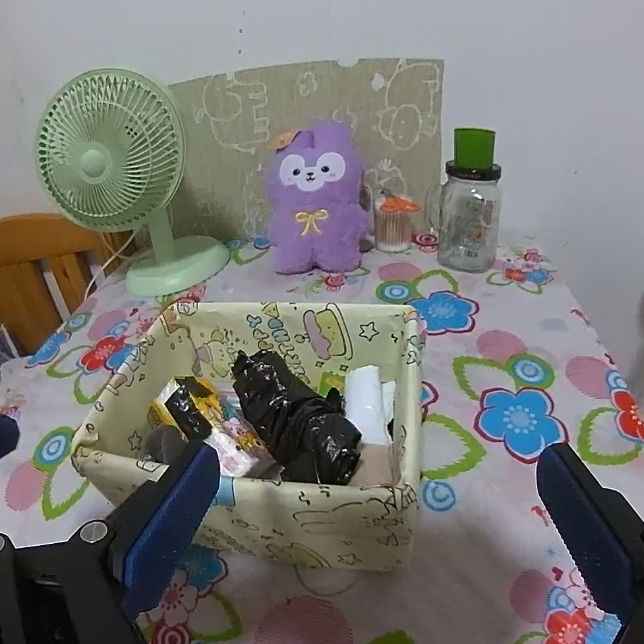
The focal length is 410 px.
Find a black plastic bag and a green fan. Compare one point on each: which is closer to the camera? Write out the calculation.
Black plastic bag: pixel (305, 430), depth ~ 21.0 cm
Green fan: pixel (111, 144), depth ~ 35.1 cm
Comparison: 21.0 < 35.1
Answer: black plastic bag
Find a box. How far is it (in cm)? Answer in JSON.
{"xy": [294, 522], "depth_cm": 17.9}
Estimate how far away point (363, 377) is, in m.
0.27
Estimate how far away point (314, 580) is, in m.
0.22
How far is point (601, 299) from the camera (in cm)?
71.3
